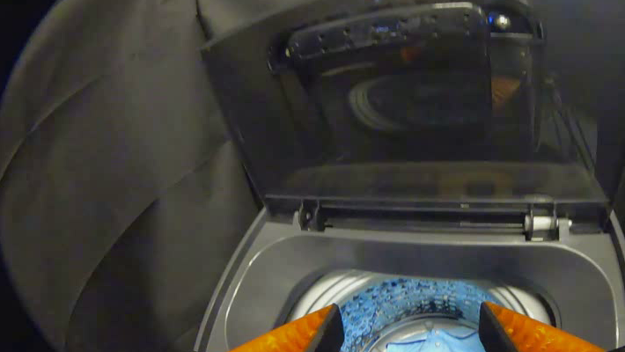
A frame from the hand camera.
point [525, 1] compared to point [363, 209], nearer - point [525, 1]
point [429, 216] compared to point [574, 30], nearer - point [574, 30]
point [591, 137] compared to point [380, 239], nearer - point [591, 137]
point [224, 35] depth estimate - 22 centimetres
point [224, 35]–point [574, 30] distance - 27 centimetres
